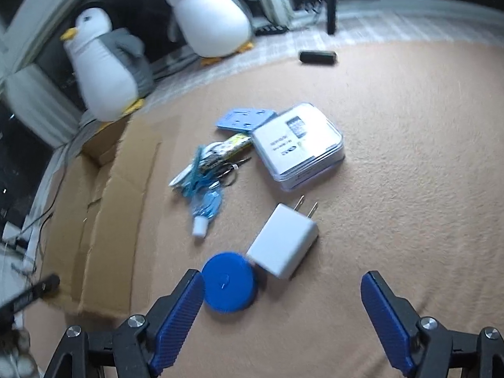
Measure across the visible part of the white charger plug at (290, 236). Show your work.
Physical span ≈ 3.7 cm
Endpoints: (267, 221), (308, 248)
Span in the image = √((308 - 267)² + (248 - 221)²) = 49 px
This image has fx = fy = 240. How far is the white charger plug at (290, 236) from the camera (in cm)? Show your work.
Depth = focal length · physical span / span in the image = 240 · 3.7 / 49 = 18.1 cm
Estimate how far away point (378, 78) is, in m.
0.246
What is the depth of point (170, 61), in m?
0.442
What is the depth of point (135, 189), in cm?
25.2
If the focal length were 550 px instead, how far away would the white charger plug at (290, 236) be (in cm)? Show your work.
Depth = focal length · physical span / span in the image = 550 · 3.7 / 49 = 41.5 cm
